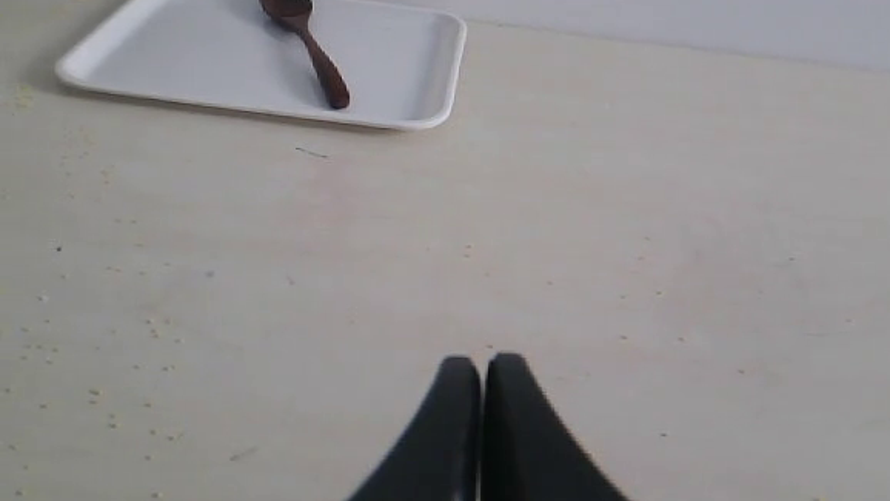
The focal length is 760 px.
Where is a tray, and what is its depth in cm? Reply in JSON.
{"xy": [170, 54], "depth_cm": 55.1}
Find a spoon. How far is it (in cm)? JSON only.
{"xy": [304, 40], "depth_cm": 57.4}
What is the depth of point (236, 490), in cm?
28.9
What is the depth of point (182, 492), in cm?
28.6
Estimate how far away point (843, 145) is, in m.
0.561
